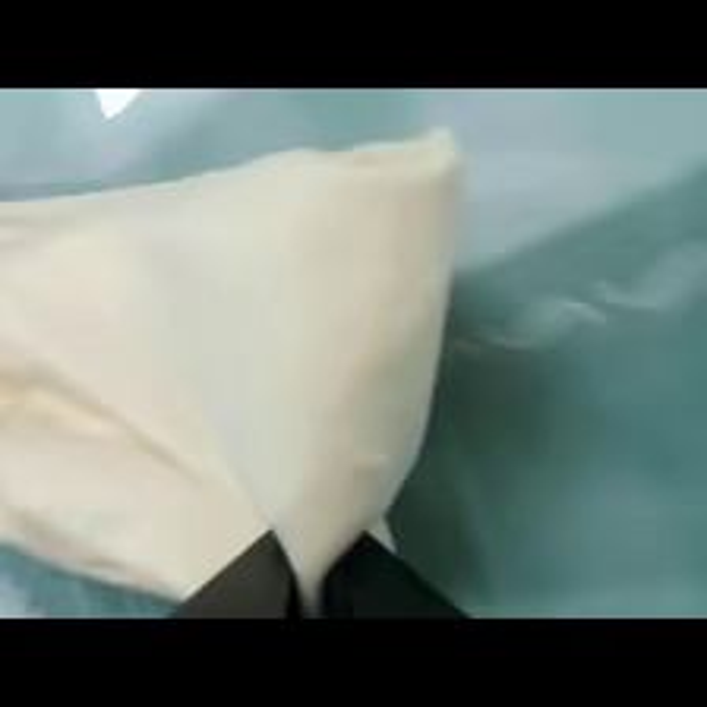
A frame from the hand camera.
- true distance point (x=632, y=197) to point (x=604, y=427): 5.5 cm.
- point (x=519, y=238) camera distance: 18.3 cm.
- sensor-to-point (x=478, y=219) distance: 18.9 cm.
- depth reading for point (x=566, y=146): 17.0 cm.
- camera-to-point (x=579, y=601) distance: 19.1 cm.
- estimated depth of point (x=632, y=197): 16.2 cm.
